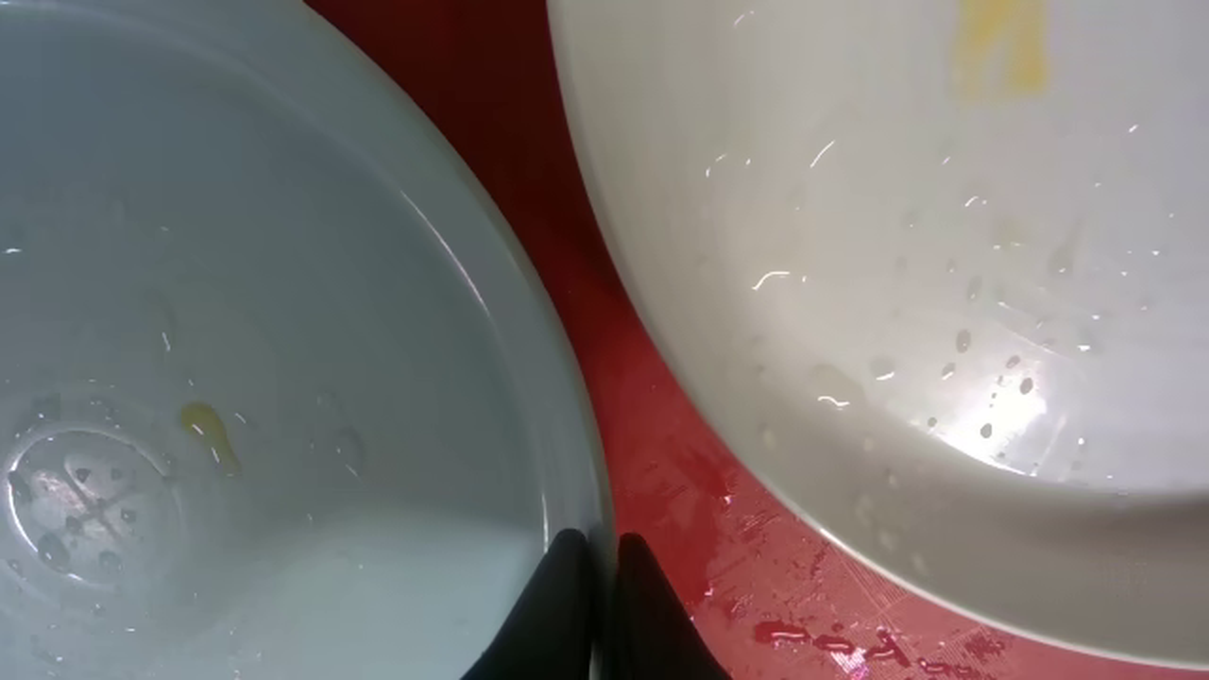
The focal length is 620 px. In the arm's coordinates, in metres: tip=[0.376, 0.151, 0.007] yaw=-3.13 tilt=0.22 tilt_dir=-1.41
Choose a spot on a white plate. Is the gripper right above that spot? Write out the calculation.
White plate: at (896, 176)
Going straight down, the gripper lands at: (600, 526)
Error right in the image ~ 0.043 m
Error up in the image ~ 0.059 m
Image right, in the arm's axes = (cos(yaw), sin(yaw)) = (cos(-3.13), sin(-3.13)) = (-1.000, -0.012)
Image up, in the arm's axes = (-sin(yaw), cos(yaw)) = (0.012, -1.000)
Move = error right * image right + error up * image up = 0.043 * (-1.000, -0.012) + 0.059 * (0.012, -1.000) = (-0.042, -0.060) m
Target = tip + move = (0.376, 0.151) + (-0.042, -0.060) = (0.334, 0.091) m
Distance to move = sqrt((-0.042)**2 + (-0.060)**2) = 0.073 m
Lined up (within 0.02 m)? 0.073 >= 0.02, so no
